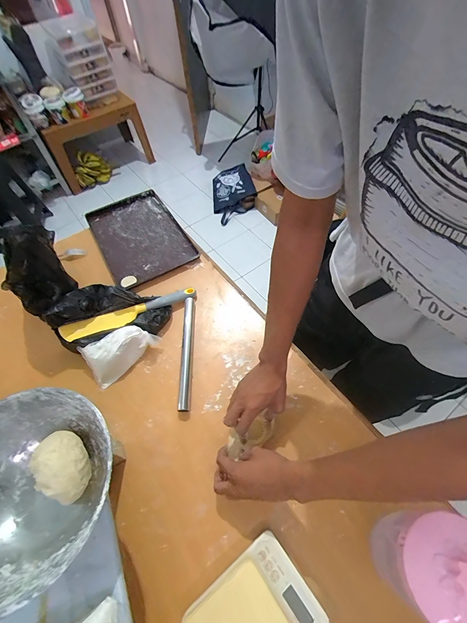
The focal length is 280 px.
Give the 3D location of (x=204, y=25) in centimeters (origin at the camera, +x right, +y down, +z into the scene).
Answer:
(-16.4, -162.0, 158.3)

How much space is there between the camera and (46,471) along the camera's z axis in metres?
0.348

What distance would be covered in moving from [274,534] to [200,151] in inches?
110.66

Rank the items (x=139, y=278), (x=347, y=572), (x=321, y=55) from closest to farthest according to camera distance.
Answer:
(x=321, y=55) → (x=347, y=572) → (x=139, y=278)

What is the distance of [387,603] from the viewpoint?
42.8 cm

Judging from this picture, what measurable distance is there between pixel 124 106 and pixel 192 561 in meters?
2.821

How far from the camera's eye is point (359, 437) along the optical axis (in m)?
0.530

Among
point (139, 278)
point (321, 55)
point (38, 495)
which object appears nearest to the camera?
point (321, 55)

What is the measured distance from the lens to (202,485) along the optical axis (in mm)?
510

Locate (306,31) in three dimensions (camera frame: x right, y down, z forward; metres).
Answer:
(0.060, -0.230, 0.229)

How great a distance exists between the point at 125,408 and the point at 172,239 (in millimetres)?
496

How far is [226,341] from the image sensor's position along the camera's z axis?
2.183 ft

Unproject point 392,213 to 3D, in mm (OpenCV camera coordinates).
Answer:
(159, -98, 280)

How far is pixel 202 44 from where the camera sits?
5.511 ft

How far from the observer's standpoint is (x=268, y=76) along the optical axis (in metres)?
2.023

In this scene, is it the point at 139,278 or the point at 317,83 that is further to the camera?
the point at 139,278

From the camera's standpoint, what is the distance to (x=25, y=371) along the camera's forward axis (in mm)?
619

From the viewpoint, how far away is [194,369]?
0.626 meters

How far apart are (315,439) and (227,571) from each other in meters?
0.251

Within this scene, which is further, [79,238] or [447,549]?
[79,238]

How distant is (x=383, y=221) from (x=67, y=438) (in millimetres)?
477

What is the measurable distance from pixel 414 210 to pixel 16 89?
2.651 meters

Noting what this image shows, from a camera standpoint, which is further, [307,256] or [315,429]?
[315,429]
